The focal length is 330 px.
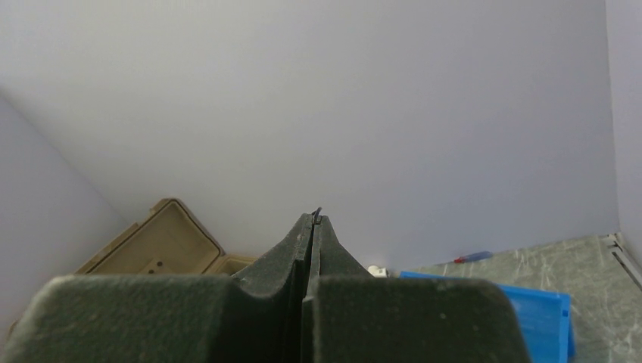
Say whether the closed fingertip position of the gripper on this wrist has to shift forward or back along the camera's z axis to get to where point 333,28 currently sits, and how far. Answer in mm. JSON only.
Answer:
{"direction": "forward", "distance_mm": 431}

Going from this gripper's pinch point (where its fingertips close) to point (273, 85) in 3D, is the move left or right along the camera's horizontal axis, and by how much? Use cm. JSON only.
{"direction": "left", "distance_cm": 10.2}

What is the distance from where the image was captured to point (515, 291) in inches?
22.85

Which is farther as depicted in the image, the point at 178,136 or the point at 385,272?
the point at 385,272

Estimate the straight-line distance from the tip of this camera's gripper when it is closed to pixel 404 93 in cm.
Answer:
53.3

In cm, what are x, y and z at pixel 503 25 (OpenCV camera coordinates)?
(28.8, -25.2, 53.0)

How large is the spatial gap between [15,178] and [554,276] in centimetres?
121.3

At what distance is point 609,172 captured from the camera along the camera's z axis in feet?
2.084

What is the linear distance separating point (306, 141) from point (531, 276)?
568 millimetres

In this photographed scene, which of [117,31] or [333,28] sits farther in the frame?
[117,31]

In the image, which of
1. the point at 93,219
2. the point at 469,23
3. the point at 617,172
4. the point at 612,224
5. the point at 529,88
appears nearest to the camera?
the point at 469,23

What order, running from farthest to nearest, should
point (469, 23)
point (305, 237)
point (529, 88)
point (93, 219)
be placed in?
point (93, 219) > point (529, 88) > point (469, 23) > point (305, 237)

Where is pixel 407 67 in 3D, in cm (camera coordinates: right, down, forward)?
(14.7, -20.5, 59.7)

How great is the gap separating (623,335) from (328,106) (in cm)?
65.7

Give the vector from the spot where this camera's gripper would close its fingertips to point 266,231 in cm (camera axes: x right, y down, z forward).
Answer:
(-16.0, 12.2, 76.0)

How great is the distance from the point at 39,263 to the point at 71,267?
6.6 cm

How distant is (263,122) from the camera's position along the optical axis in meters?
0.720

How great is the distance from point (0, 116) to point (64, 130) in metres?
0.119

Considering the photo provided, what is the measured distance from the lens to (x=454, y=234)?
0.788m

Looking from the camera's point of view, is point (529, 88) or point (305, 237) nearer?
point (305, 237)

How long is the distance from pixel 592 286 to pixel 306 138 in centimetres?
64.2

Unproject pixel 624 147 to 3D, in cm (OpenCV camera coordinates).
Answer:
(52.7, -5.7, 57.4)

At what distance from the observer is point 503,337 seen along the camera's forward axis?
29 millimetres

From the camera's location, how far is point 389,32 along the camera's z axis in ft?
1.864

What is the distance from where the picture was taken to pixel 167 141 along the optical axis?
0.799 metres

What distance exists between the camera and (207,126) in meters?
0.753

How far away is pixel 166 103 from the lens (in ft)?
2.428
